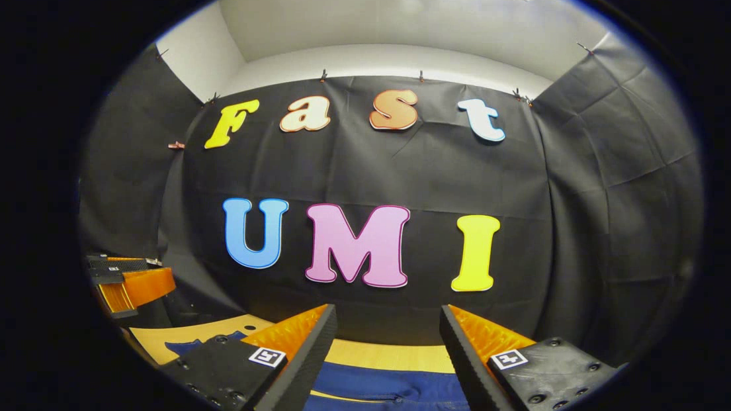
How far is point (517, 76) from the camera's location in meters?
0.887

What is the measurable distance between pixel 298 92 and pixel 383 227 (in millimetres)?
857

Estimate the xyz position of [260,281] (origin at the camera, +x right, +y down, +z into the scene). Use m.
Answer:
(-0.434, 0.340, 0.732)

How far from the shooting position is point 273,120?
0.852 m

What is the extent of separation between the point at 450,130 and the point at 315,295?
0.904 m

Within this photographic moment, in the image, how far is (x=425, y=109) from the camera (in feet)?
2.712

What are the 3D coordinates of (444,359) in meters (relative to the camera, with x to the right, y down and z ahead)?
(0.242, 0.571, 0.479)

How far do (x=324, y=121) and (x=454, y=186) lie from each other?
638 millimetres

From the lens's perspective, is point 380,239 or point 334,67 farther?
point 334,67

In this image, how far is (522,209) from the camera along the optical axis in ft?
2.152

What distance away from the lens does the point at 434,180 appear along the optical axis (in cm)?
73.5

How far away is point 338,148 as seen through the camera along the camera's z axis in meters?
0.806

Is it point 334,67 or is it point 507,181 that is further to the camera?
point 334,67

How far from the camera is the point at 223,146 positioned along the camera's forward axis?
0.808 metres

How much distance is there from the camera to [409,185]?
740mm

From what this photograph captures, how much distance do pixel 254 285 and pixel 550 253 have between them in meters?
1.221

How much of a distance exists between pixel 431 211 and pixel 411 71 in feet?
2.943

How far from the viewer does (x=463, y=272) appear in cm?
62.4

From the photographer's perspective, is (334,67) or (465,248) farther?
(334,67)

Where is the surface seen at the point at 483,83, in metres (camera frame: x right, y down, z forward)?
(0.661, -0.828, 0.897)

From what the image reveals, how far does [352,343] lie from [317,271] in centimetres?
33.0
